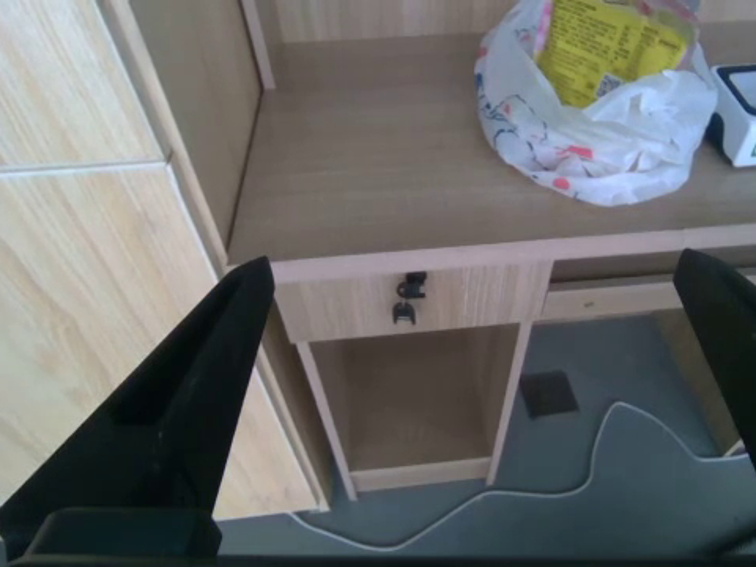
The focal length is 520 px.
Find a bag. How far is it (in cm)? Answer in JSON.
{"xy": [607, 151], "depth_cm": 49.0}
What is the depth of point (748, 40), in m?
0.770
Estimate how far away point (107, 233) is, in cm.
43.5
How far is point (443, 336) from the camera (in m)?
1.103
